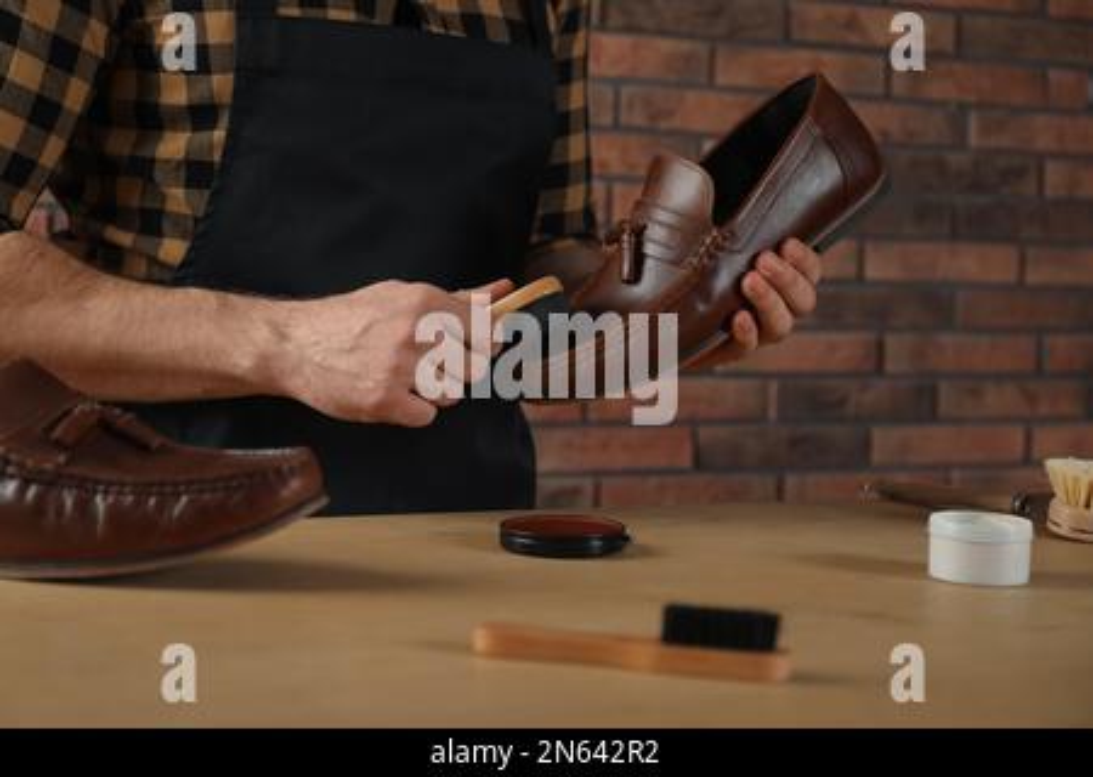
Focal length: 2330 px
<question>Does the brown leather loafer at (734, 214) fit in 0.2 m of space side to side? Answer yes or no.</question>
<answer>Yes.</answer>
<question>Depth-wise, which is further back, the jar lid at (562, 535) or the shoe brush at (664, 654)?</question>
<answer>Of the two, the jar lid at (562, 535) and the shoe brush at (664, 654), the farther is the jar lid.</answer>
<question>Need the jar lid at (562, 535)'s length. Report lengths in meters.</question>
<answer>The length of the jar lid at (562, 535) is about 0.08 m.</answer>
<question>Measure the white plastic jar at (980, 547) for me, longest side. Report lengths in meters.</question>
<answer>Physically, the white plastic jar at (980, 547) is about 0.06 m in length.</answer>
